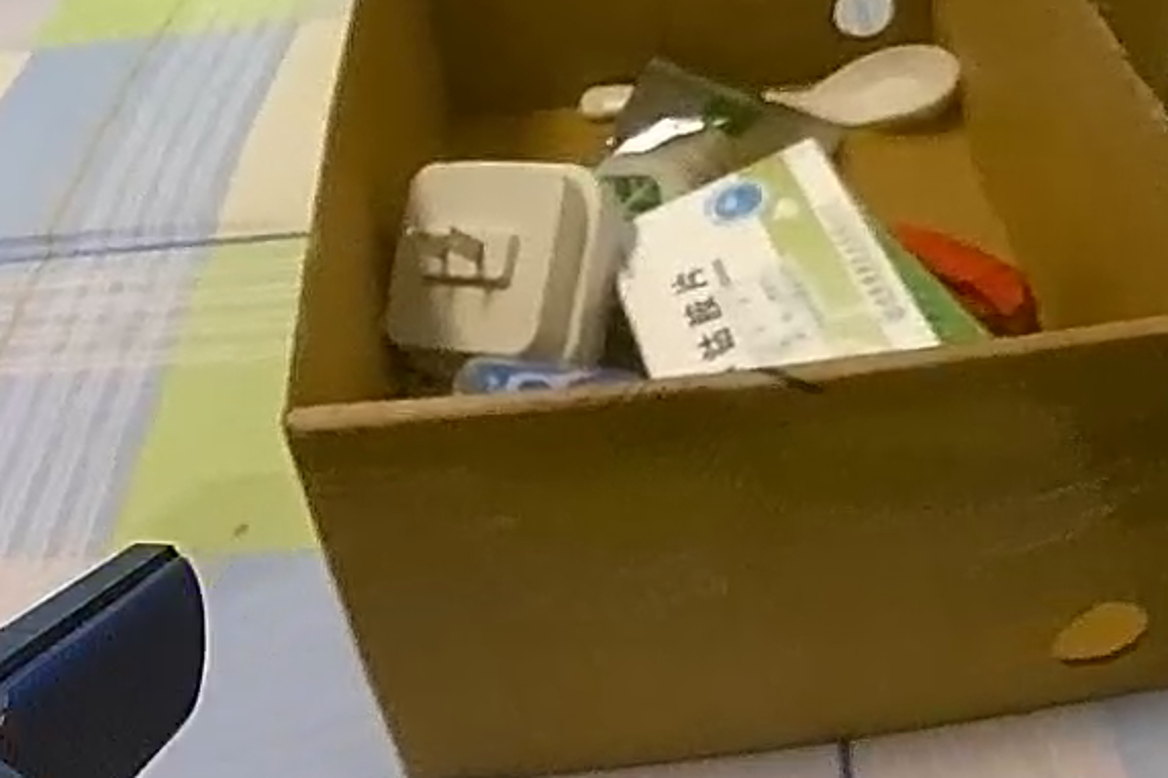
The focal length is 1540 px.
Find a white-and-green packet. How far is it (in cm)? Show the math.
Pixel: (781, 284)
Edge pixels: (629, 328), (885, 237)
Apparent size = sqrt((885 - 629)^2 + (328 - 237)^2) = 272 px
Physical size: about 7.6 cm
Depth = focal length * physical size / apparent size = 1540 * 7.6 / 272 = 43.0 cm
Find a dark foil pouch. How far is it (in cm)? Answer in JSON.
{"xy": [689, 111], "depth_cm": 57.8}
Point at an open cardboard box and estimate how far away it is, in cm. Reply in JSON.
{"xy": [770, 540], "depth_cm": 33.4}
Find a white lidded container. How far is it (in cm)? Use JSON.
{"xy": [495, 264], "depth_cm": 42.9}
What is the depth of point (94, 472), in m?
0.489
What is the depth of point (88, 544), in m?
0.458
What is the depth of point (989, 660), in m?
0.367
